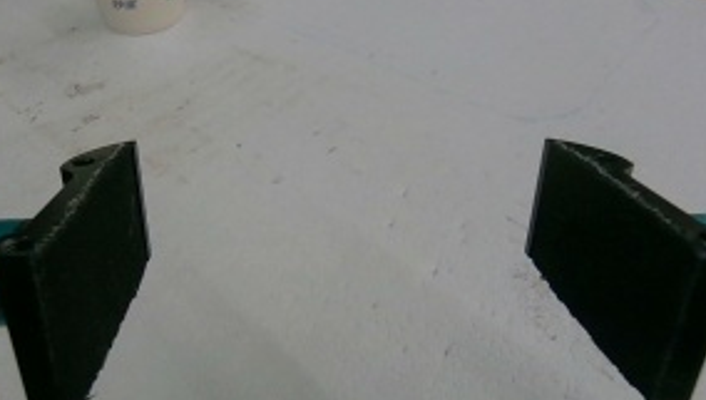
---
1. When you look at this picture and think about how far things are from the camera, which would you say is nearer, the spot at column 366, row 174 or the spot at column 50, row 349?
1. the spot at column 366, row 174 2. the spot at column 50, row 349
2
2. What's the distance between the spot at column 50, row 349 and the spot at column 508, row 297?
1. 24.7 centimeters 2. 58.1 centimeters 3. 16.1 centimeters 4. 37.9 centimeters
3
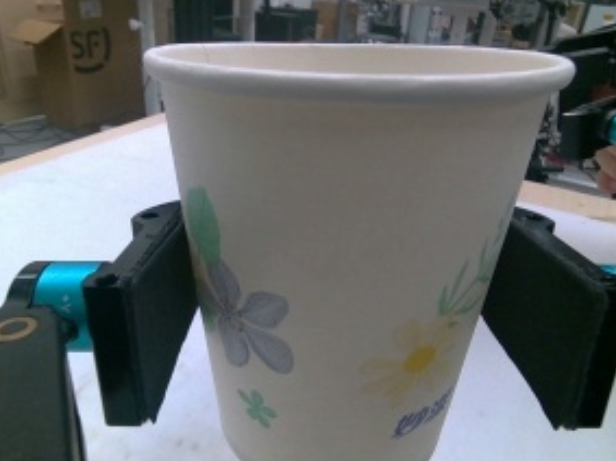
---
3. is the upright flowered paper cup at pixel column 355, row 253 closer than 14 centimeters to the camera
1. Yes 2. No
1
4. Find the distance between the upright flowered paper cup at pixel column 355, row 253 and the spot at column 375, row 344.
1.8 centimeters
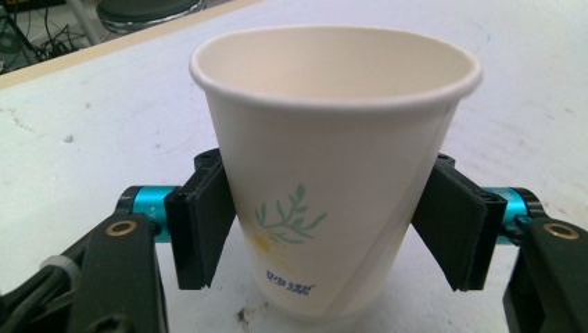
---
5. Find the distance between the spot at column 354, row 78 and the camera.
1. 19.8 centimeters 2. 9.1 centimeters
2
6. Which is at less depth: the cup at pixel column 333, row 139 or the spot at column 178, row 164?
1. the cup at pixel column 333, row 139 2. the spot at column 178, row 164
1
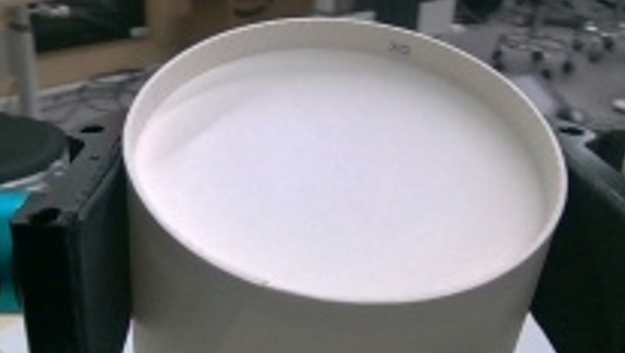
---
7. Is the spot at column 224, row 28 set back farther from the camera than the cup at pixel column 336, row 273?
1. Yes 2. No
1
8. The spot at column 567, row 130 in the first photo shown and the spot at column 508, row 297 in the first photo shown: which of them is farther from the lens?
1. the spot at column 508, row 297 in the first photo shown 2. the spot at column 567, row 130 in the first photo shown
2
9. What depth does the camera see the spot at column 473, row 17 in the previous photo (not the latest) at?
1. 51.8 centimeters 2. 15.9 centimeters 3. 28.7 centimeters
3
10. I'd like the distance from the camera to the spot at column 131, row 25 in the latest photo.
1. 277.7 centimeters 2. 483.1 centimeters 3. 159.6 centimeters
1
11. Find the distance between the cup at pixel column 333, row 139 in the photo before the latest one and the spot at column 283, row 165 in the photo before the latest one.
1.2 centimeters
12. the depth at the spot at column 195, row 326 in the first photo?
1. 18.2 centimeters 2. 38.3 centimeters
1
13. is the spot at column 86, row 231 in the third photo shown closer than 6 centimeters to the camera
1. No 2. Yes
1
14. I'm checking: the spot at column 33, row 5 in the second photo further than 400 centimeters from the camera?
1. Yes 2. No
2
